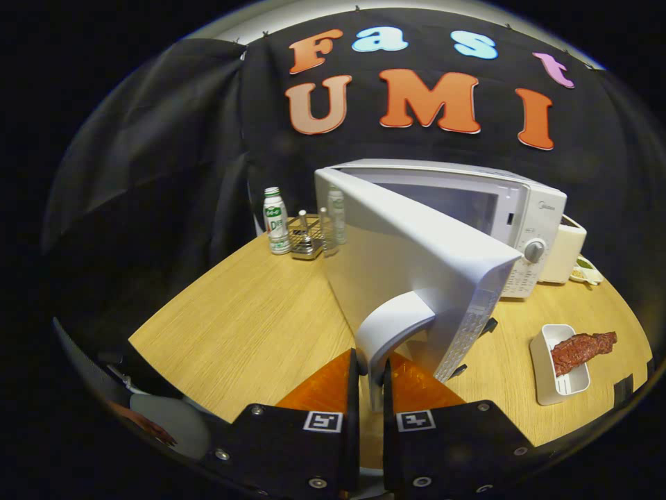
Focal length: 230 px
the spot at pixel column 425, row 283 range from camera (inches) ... 4.1
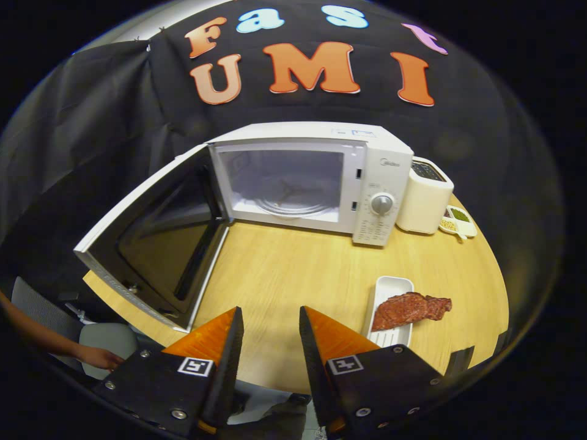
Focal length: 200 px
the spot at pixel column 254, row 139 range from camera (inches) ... 13.3
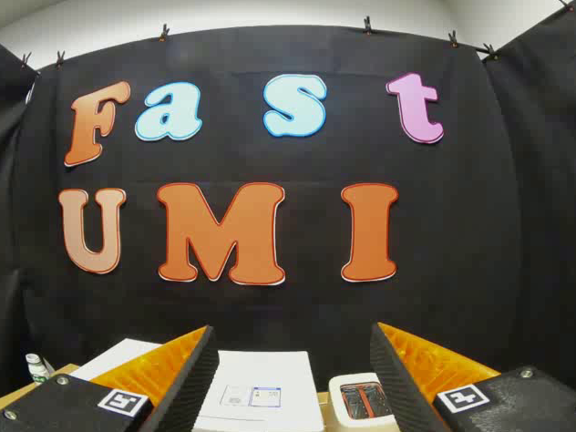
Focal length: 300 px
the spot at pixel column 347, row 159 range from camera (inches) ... 30.4
